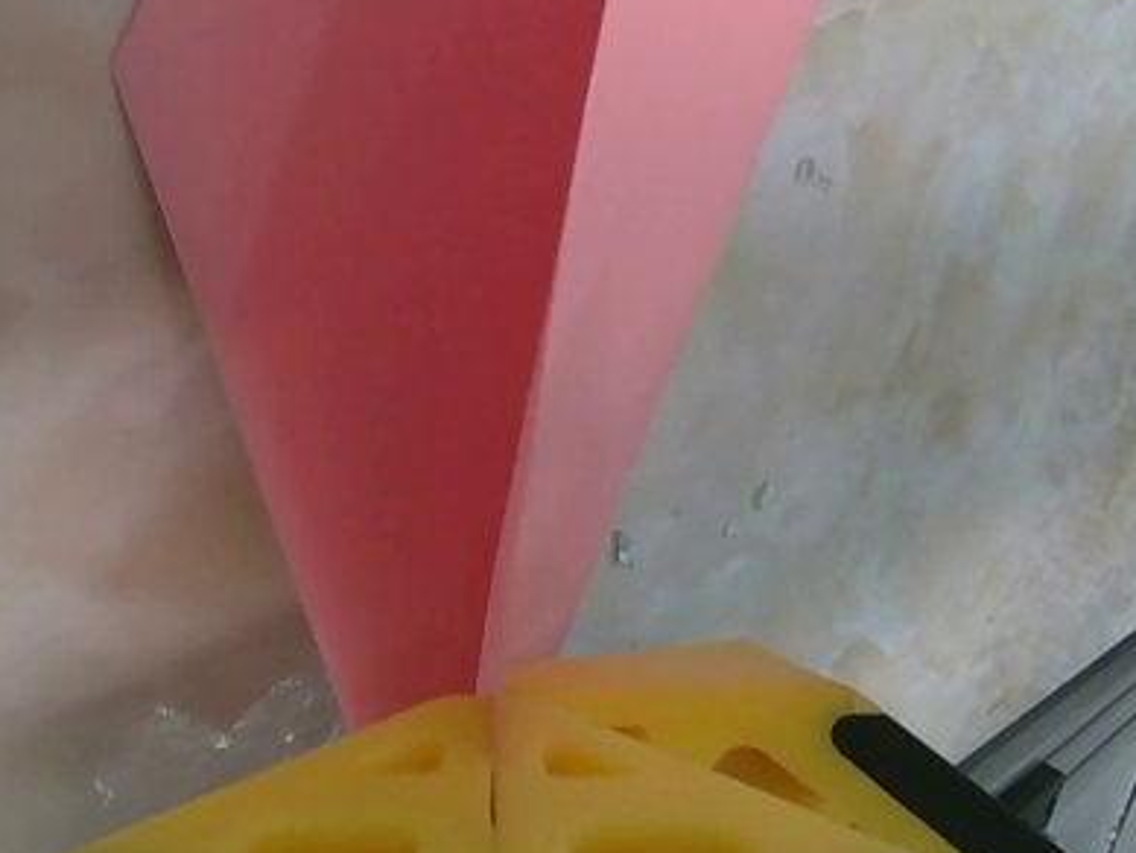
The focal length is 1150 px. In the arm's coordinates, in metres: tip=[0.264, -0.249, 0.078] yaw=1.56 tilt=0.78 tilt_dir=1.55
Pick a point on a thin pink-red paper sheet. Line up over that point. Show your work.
Thin pink-red paper sheet: pixel (457, 62)
Where the gripper would land: (108, 447)
Offset right in the picture ~ 0.019 m
Offset up in the picture ~ 0.049 m
Picture right, in the arm's axes = (cos(yaw), sin(yaw)) = (cos(1.56), sin(1.56)) = (0.011, 1.000)
Picture up, in the arm's axes = (-sin(yaw), cos(yaw)) = (-1.000, 0.011)
Move = offset right * picture right + offset up * picture up = 0.019 * (0.011, 1.000) + 0.049 * (-1.000, 0.011) = (-0.049, 0.020) m
New position = tip + move = (0.264, -0.249) + (-0.049, 0.020) = (0.215, -0.229) m
Length of the move = sqrt((-0.049)**2 + 0.020**2) = 0.053 m
Lined up before the move (within 0.02 m)? 0.053 >= 0.02, so no
